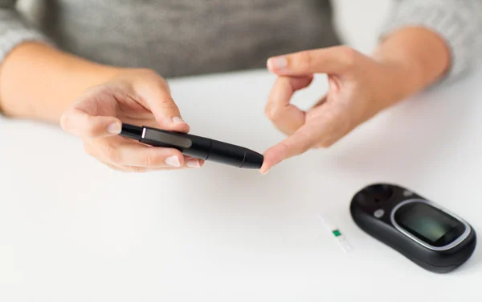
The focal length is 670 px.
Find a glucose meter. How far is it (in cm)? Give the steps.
Location: (414, 227)
Edge pixels: (353, 196), (471, 254)
Apparent size = sqrt((471 - 353)^2 + (254 - 196)^2) = 131 px
Actual size: about 9.4 cm
Depth = focal length * actual size / apparent size = 670 * 9.4 / 131 = 48.1 cm
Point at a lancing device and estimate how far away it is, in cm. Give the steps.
Location: (194, 146)
Edge pixels: (122, 128), (262, 162)
Apparent size = sqrt((262 - 122)^2 + (162 - 128)^2) = 144 px
Actual size: about 9.8 cm
Depth = focal length * actual size / apparent size = 670 * 9.8 / 144 = 45.6 cm
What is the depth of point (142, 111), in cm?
52.1
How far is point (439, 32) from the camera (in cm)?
66.1
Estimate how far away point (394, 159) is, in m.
0.570
